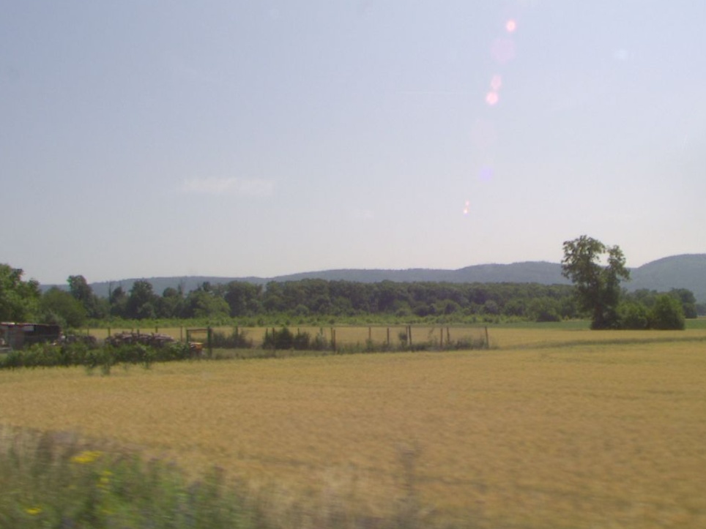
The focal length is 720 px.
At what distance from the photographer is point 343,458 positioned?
10039mm

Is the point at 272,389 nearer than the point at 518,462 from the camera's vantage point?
No

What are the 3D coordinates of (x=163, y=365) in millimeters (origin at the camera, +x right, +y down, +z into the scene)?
(-8203, 4281, 32246)

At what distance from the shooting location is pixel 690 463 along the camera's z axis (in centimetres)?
912

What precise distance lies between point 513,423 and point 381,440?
9.32 ft

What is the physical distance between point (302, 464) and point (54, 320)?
63.9 m

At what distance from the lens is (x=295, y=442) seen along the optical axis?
11643mm

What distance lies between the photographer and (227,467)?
9.22 meters

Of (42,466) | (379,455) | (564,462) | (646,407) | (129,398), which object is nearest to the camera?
(42,466)

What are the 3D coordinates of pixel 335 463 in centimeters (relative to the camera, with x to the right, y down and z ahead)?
(-24, 267, 991)

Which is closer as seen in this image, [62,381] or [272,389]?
[272,389]

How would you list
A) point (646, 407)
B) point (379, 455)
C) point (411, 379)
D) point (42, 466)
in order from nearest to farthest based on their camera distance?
point (42, 466) < point (379, 455) < point (646, 407) < point (411, 379)

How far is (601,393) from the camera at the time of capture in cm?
1834

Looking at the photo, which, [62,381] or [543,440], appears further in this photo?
[62,381]

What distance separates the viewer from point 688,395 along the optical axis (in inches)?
694

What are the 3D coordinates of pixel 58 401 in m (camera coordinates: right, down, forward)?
(-7.65, 3.47, 19.52)

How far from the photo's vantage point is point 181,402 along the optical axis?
1814 cm

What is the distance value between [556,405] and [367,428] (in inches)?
215

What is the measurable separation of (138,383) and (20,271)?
188 ft

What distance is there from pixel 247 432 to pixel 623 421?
288 inches

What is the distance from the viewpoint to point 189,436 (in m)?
12.9

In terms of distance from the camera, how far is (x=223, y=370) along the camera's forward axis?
101ft

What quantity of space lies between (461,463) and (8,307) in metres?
71.9
